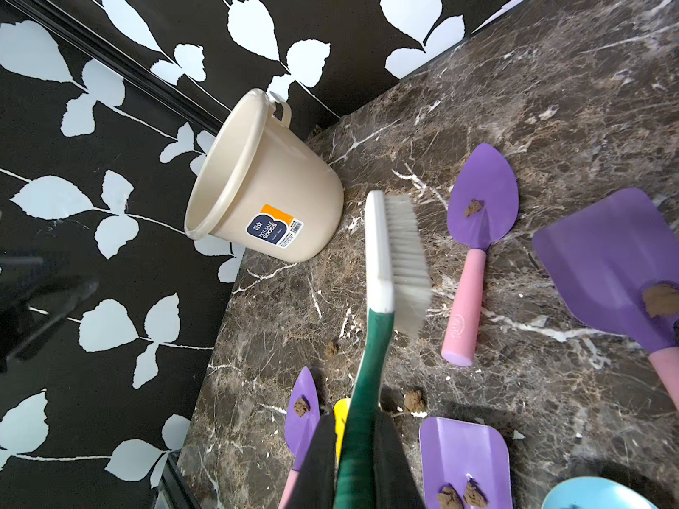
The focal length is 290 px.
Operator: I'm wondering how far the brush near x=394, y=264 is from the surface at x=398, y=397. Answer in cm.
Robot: It comes to 21.0 cm.
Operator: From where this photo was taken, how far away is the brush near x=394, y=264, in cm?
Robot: 13.1 cm.
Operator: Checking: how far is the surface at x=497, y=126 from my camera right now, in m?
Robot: Estimated at 0.315 m.
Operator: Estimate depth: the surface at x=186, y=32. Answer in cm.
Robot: It's 54.9 cm away.
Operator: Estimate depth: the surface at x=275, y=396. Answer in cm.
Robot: 44.1 cm.
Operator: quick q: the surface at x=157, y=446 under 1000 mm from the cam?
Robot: yep
